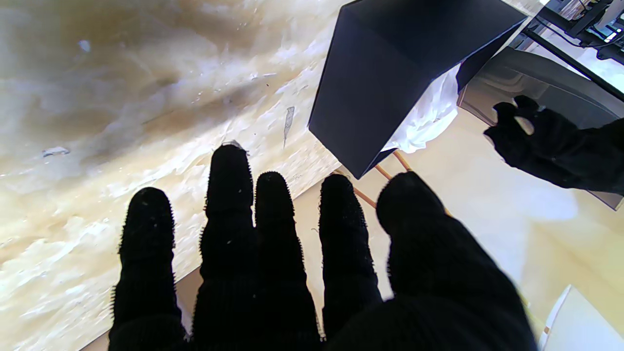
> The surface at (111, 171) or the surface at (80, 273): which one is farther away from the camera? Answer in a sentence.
The farther one is the surface at (80, 273).
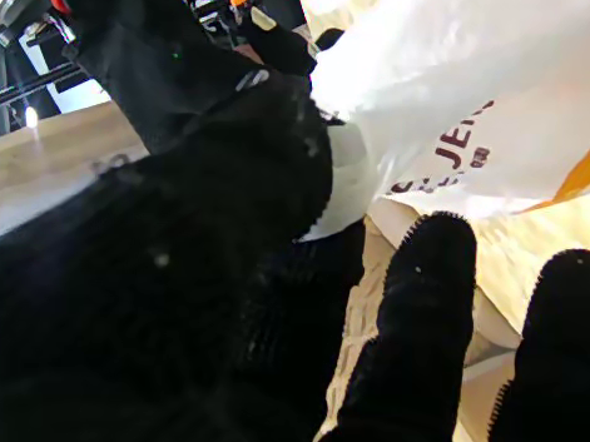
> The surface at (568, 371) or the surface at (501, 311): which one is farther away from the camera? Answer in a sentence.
The farther one is the surface at (501, 311).
